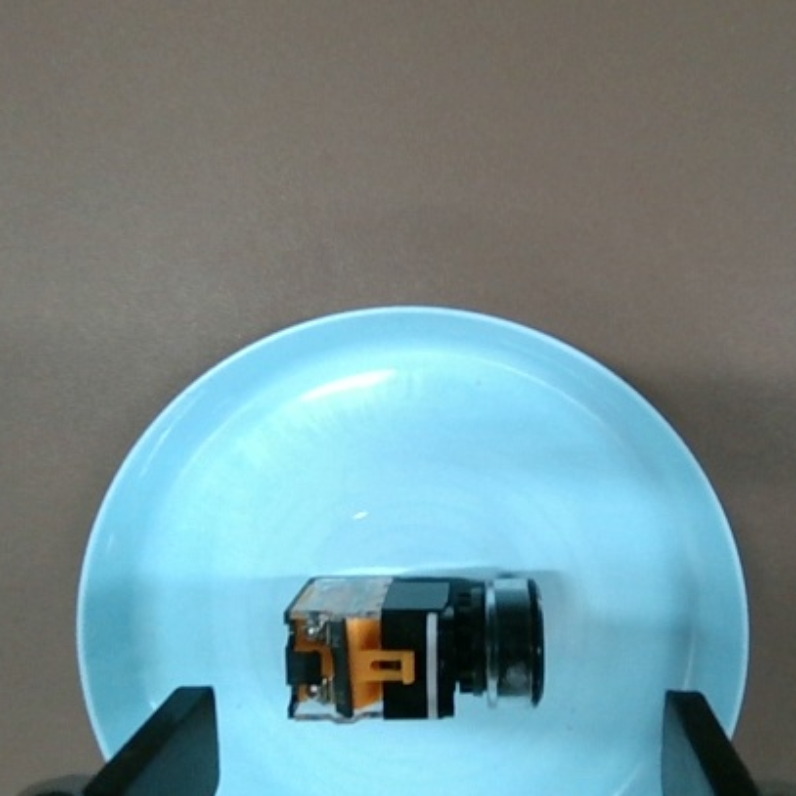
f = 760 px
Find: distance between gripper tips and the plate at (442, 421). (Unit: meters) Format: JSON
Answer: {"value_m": 0.087}
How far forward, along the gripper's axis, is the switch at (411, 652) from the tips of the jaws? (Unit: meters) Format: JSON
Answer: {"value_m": 0.030}
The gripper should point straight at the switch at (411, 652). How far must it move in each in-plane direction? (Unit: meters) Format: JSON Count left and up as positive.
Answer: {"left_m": 0.009, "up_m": 0.007}
